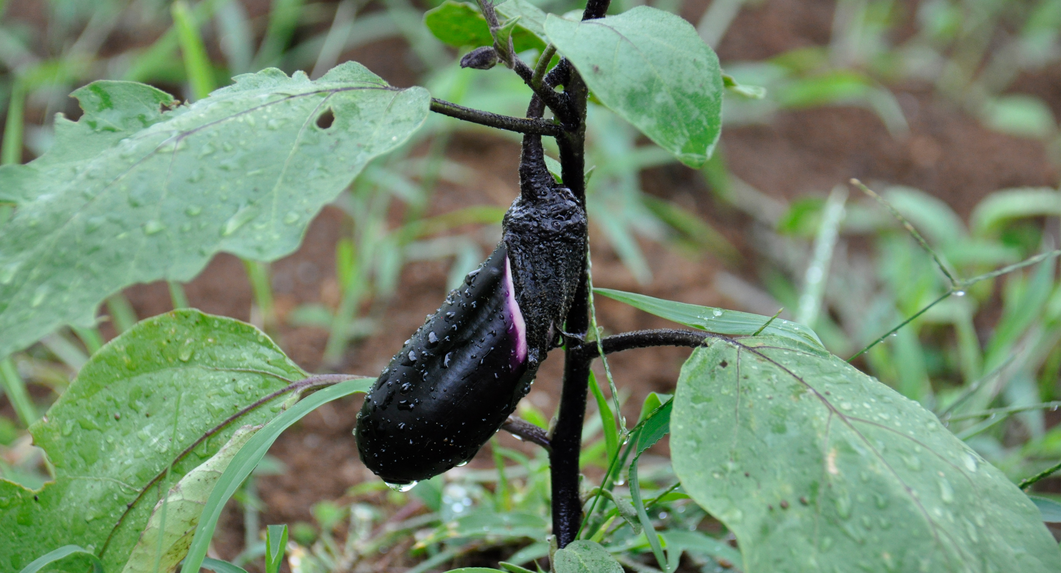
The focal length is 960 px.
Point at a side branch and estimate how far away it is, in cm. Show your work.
Pixel: (640, 341)
Endpoints: (571, 349), (710, 333)
Size in pixels = sqrt((710 - 571)**2 + (349 - 333)**2) = 140 px
True size ~ 5.4 cm
Distance = focal length * true size / size in pixels = 960 * 5.4 / 140 = 37.0 cm
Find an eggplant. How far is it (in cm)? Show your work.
Pixel: (479, 340)
Endpoints: (389, 483), (571, 193)
Size in pixels = sqrt((571 - 389)**2 + (483 - 193)**2) = 342 px
True size ~ 12.9 cm
Distance = focal length * true size / size in pixels = 960 * 12.9 / 342 = 36.2 cm
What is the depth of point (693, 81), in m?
0.315
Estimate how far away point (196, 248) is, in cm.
30.3
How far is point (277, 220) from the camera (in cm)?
30.5
